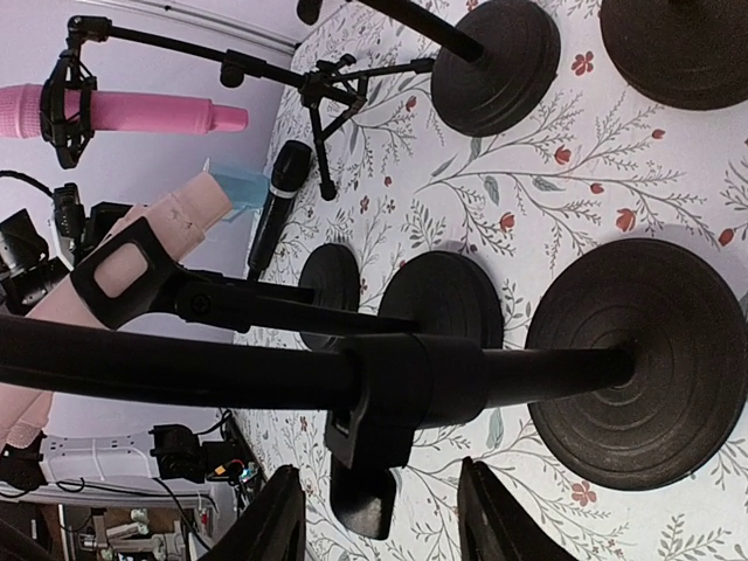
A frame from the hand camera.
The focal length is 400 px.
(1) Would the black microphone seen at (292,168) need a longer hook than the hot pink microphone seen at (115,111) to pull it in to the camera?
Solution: yes
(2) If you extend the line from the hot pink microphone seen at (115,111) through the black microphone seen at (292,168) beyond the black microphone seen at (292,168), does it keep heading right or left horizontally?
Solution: right
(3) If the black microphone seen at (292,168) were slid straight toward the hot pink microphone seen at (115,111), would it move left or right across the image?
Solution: left
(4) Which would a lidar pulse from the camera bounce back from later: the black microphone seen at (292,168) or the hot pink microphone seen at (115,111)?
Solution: the black microphone
